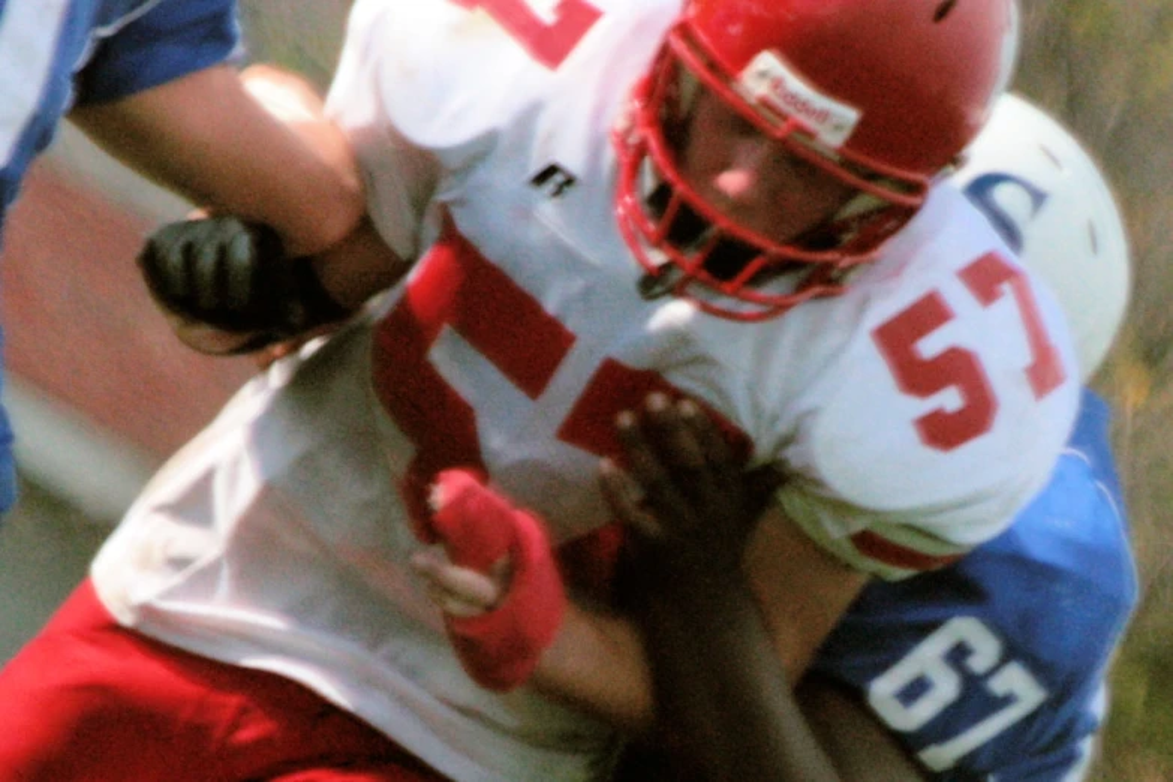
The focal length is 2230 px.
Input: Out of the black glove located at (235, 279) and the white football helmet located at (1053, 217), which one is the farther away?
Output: The white football helmet
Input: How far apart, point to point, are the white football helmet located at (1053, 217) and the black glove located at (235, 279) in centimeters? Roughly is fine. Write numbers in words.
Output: Sixty-seven centimetres
